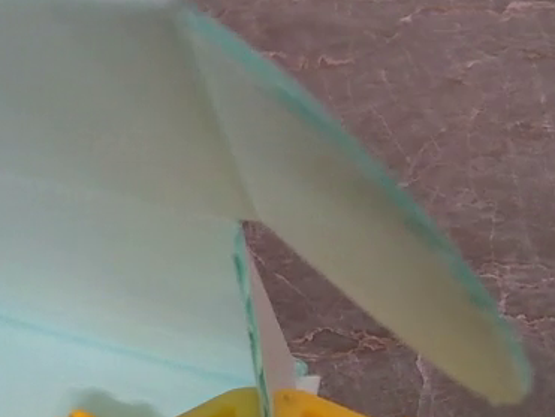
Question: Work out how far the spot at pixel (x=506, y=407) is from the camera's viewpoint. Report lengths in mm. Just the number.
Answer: 201

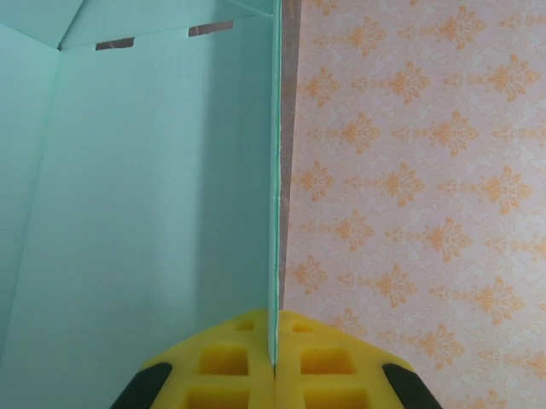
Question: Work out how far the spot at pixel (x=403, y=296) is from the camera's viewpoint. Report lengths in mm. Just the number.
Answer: 460

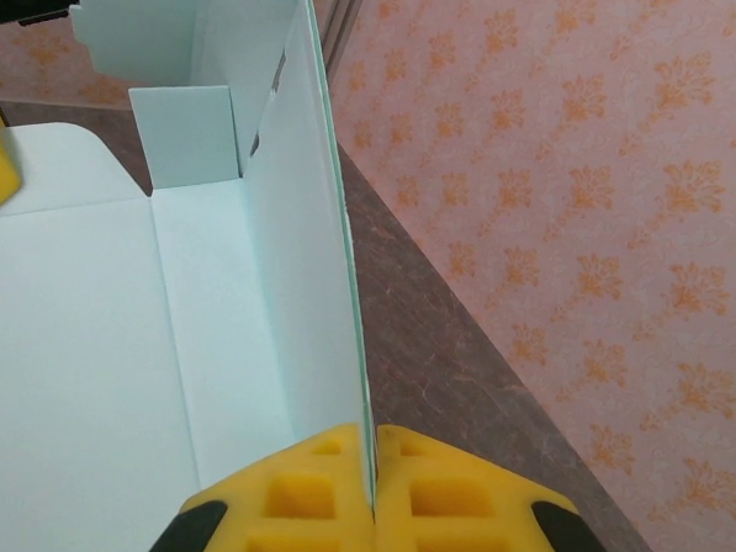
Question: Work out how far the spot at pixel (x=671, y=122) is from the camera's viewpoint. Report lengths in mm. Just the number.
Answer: 436

